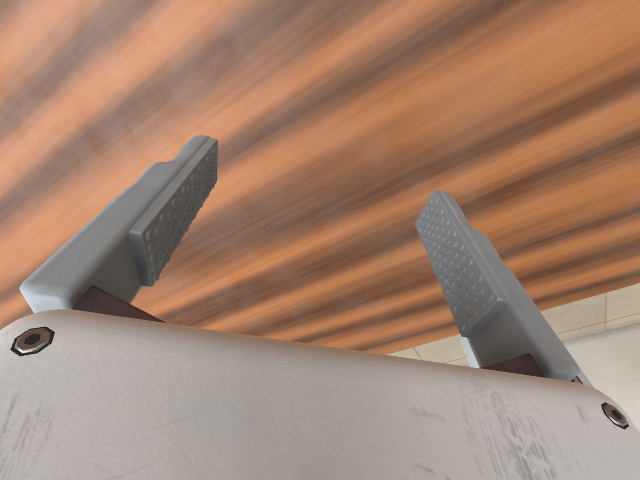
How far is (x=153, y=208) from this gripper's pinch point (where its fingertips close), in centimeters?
8.1

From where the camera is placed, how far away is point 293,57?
0.581 feet

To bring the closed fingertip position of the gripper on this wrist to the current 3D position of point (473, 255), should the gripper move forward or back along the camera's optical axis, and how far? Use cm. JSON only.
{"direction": "back", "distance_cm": 3.7}

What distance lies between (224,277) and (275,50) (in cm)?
21.1

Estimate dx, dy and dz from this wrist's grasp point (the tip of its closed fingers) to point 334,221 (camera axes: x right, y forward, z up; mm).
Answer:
(10, 110, -11)

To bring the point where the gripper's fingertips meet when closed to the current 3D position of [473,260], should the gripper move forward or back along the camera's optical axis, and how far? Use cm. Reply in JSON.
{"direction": "back", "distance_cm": 3.9}

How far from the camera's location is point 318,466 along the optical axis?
0.036 m

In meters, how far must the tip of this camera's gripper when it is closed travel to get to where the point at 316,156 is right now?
0.081

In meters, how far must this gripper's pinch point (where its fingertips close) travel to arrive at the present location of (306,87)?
0.085

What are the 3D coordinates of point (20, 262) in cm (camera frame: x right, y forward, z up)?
(-30.0, 28.9, -2.3)

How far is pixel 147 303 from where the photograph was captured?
1.077 feet

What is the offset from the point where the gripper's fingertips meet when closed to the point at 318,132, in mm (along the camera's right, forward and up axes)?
(-4, 62, 49)

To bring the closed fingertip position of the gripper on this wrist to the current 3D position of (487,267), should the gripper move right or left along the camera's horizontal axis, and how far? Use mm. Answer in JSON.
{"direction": "right", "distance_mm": 56}

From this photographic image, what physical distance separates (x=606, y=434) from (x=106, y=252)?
10.4 cm

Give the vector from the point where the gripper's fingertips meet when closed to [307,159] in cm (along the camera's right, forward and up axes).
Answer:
(-1.2, 7.5, 3.4)

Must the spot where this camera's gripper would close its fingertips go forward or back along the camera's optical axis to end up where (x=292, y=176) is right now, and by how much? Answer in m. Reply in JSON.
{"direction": "forward", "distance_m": 0.084}

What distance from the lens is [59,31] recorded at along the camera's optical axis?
0.170m

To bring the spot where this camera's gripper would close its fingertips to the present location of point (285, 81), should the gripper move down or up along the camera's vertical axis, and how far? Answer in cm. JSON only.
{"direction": "up", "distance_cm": 7.5}

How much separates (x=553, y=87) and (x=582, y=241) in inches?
6.15

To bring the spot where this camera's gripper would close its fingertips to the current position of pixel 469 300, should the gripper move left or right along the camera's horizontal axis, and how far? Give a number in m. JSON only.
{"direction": "right", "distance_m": 0.050}
